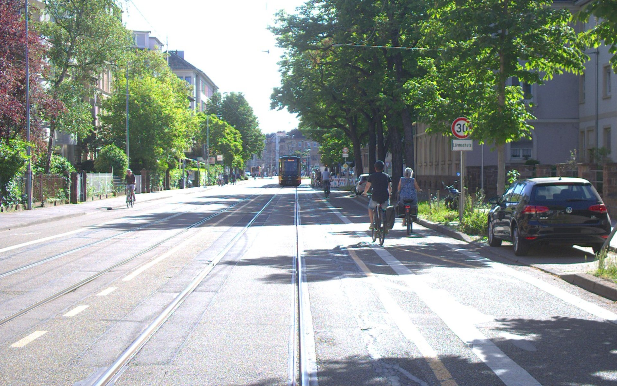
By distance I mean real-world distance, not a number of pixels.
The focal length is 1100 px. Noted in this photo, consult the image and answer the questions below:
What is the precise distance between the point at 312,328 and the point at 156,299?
119 inches

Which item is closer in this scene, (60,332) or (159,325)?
(60,332)

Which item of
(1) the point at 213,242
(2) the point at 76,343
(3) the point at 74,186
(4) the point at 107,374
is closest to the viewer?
(4) the point at 107,374

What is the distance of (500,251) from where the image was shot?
21695 millimetres

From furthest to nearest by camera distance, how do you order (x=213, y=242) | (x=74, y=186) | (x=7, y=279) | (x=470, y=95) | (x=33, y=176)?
1. (x=74, y=186)
2. (x=33, y=176)
3. (x=470, y=95)
4. (x=213, y=242)
5. (x=7, y=279)

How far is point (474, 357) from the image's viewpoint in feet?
28.9

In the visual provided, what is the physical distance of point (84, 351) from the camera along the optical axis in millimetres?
9015

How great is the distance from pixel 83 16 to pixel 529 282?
1919 inches

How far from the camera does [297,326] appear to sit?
34.9ft

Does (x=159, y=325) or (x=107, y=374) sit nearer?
(x=107, y=374)

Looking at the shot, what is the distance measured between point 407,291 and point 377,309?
176cm

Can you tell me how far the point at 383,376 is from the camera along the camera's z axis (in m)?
8.03

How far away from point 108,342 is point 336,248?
1163cm

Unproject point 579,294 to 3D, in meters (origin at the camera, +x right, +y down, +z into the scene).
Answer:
(3.39, 1.30, 13.68)

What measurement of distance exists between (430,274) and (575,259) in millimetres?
4339

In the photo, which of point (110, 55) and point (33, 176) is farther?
point (110, 55)

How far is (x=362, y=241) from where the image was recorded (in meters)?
23.3

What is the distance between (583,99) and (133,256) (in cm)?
4315

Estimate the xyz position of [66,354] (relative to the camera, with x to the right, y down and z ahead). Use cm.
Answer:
(-193, 133, 886)

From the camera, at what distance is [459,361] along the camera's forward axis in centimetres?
860

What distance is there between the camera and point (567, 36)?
25609 mm

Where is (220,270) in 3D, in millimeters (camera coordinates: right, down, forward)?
(-1289, 1217, 16580)

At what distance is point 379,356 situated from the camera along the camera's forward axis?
889cm
